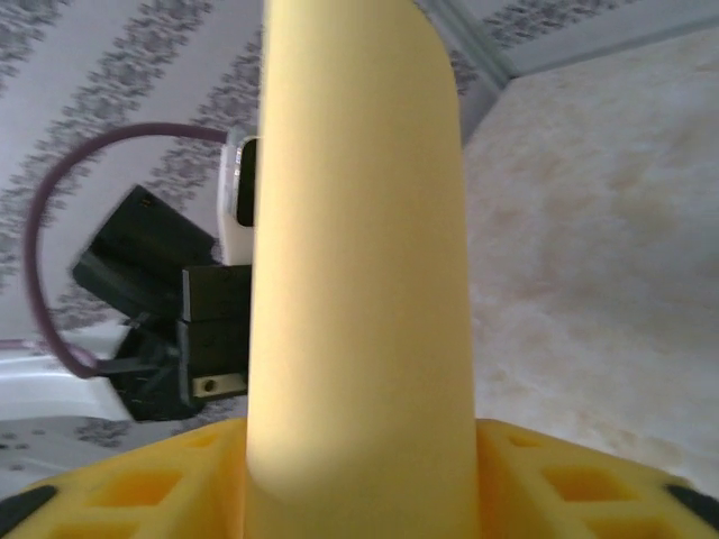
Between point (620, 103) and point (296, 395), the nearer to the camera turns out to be point (296, 395).
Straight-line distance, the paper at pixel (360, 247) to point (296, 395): 2.7 cm.
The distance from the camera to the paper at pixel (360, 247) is 7.6 cm.
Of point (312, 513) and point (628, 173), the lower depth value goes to point (312, 513).
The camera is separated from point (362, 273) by 7.5 cm.
